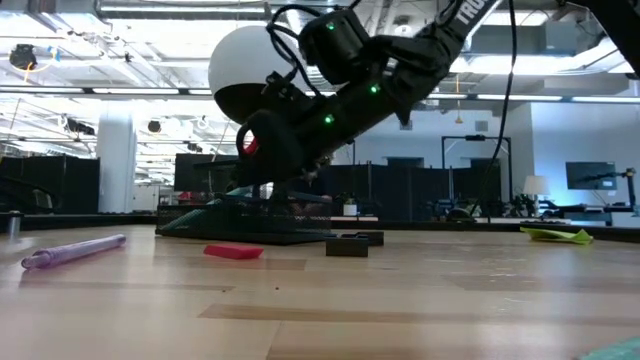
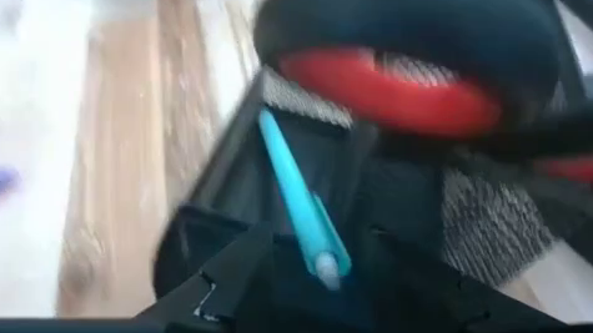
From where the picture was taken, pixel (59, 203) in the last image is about 176mm away.
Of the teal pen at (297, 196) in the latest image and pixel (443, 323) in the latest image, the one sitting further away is the teal pen at (297, 196) in the latest image.
